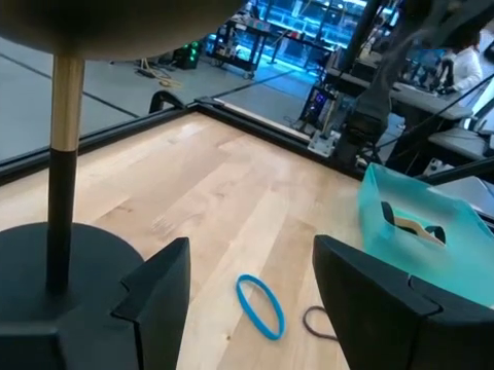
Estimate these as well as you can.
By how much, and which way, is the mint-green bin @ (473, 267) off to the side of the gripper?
Probably 11.9 inches right.
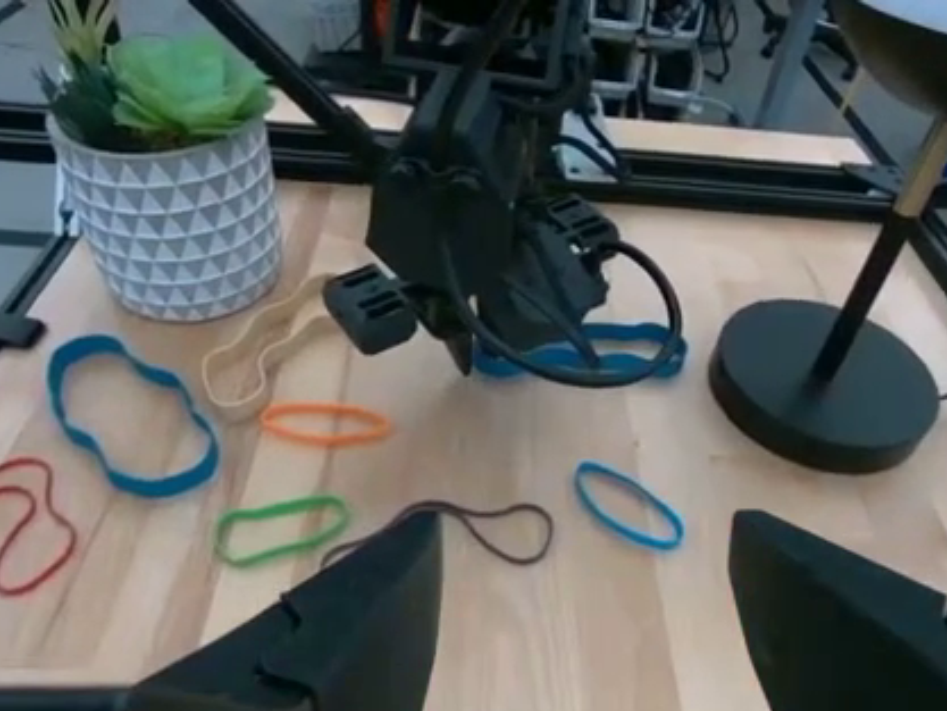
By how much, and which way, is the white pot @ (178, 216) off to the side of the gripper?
Probably 8.6 inches left.
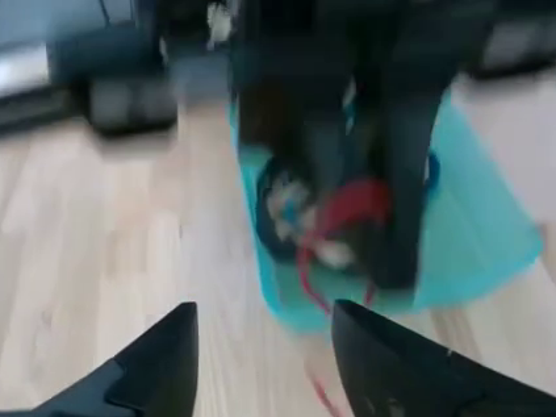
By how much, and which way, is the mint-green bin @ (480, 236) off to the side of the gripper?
Probably 7.9 inches right.
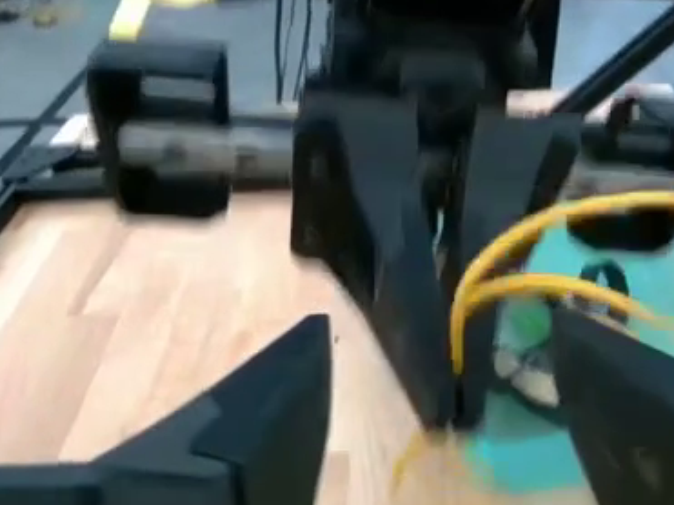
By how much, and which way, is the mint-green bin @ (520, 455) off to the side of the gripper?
Probably 2.9 inches right.
